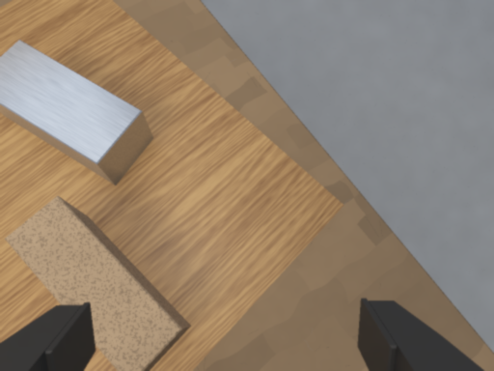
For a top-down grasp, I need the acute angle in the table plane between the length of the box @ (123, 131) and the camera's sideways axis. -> 31 degrees.
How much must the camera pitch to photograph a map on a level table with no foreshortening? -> 20 degrees.
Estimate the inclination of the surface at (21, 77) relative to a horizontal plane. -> 0 degrees.
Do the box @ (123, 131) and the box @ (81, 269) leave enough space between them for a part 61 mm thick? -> No.
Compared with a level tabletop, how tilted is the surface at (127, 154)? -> 90 degrees.
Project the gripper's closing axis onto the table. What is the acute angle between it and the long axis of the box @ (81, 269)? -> 44 degrees.
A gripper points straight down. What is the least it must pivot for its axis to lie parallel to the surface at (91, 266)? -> 90 degrees.
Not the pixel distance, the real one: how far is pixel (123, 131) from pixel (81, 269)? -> 91 mm.
